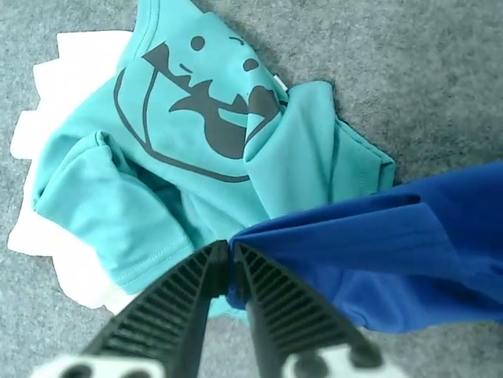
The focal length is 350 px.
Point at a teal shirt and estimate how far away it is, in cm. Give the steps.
Location: (191, 150)
Endpoints: (135, 292), (274, 80)
Apparent size = √((274 - 135)² + (292 - 80)²) = 254 px
Actual size ≈ 16.8 cm
Depth = focal length · actual size / apparent size = 350 · 16.8 / 254 = 23.1 cm
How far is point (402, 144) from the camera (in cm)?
22.9
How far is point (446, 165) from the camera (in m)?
0.223
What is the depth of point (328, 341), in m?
0.083
